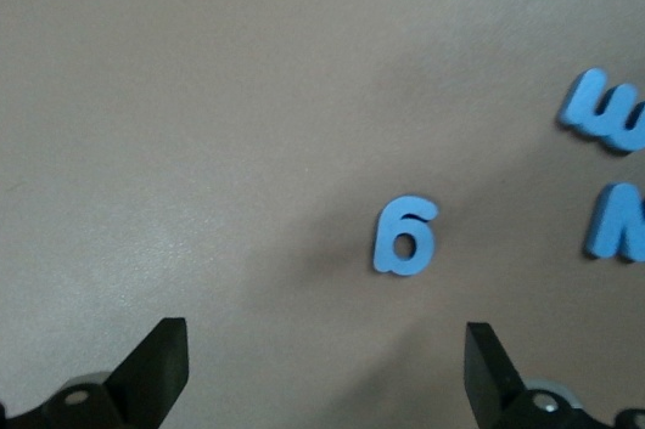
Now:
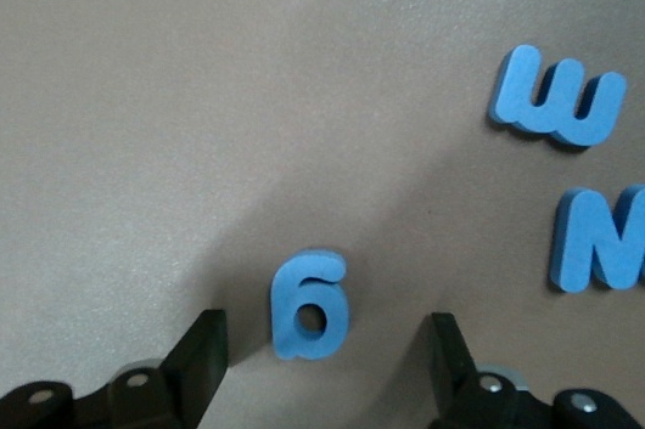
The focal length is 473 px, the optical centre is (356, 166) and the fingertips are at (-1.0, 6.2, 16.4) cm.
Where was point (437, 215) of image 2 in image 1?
[508, 185]
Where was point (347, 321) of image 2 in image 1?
[431, 251]
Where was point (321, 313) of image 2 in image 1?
[413, 242]
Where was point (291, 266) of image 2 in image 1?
[397, 203]
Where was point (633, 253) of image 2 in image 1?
out of view
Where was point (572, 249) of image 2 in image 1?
[607, 226]
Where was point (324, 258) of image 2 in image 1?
[422, 201]
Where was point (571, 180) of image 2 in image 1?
[613, 174]
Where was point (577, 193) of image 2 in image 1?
[617, 185]
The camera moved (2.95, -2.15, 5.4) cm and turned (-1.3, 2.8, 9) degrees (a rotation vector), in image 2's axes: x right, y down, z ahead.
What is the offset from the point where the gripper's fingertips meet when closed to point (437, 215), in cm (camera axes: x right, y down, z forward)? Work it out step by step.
Match in image 1: (508, 185)
Lens distortion: small
Corrected for the turn = (508, 185) rotated by (1.3, -2.8, -9) degrees = (483, 152)
Parallax in y = 152 - 215 = -63 px
Pixels from centre = 152 - 166 = -14 px
Depth = (focal length * move down - pixels from centre * move ahead) / parallax = (473 * (-2.15) - (-14) * 5.4) / (-63) = (-1016.95 - (-75.6)) / (-63) = -941.35 / (-63) = 14.9 cm
Right of the camera = (x - centre x) * depth / focal length = (437 - 356) * 14.9 / 473 = 2.6 cm
Down from the camera = (y - centre y) * depth / focal length = (215 - 166) * 14.9 / 473 = 1.5 cm
From the fingertips = (right, down, depth) - fingertips = (2.6, 1.5, 14.9) - (-1.0, 6.2, 16.4) = (3.6, -4.7, -1.5) cm
Is that point where the fingertips would close? no
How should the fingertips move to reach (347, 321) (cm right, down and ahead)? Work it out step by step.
Match in image 1: (431, 251)
Lens distortion: small
Corrected for the turn = (431, 251) rotated by (1.3, -2.8, -9) degrees = (419, 229)
Parallax in y = 229 - 321 = -92 px
Pixels from centre = 229 - 166 = 63 px
Depth = (focal length * move down - pixels from centre * move ahead) / parallax = (473 * (-2.15) - 63 * 5.4) / (-92) = (-1016.95 - 340.2) / (-92) = -1357.15 / (-92) = 14.8 cm
Right of the camera = (x - centre x) * depth / focal length = (347 - 356) * 14.8 / 473 = -0.3 cm
Down from the camera = (y - centre y) * depth / focal length = (321 - 166) * 14.8 / 473 = 4.8 cm
From the fingertips = (right, down, depth) - fingertips = (-0.3, 4.8, 14.8) - (-1.0, 6.2, 16.4) = (0.7, -1.4, -1.6) cm
Is that point where the fingertips would close? maybe
